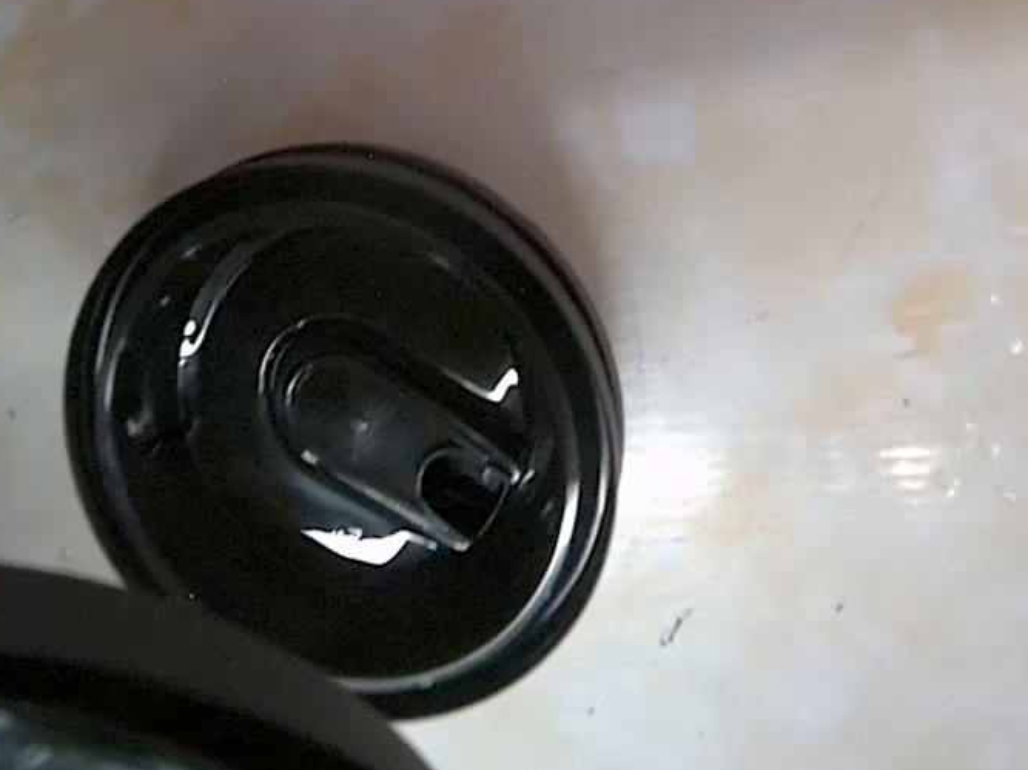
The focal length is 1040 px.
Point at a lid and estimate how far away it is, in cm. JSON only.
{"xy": [338, 358], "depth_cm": 17.7}
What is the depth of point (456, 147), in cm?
18.3
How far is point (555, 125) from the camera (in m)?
0.180
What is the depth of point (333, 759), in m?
0.080
